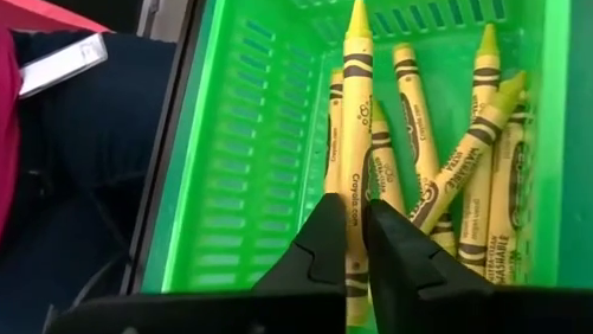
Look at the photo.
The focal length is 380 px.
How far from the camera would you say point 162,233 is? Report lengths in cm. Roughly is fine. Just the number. 22
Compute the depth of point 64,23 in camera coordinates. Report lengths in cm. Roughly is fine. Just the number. 134
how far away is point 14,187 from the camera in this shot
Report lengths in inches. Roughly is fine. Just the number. 19
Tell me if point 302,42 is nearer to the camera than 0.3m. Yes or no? yes
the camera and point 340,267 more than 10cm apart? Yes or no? no
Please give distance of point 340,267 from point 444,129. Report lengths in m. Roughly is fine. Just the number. 0.09
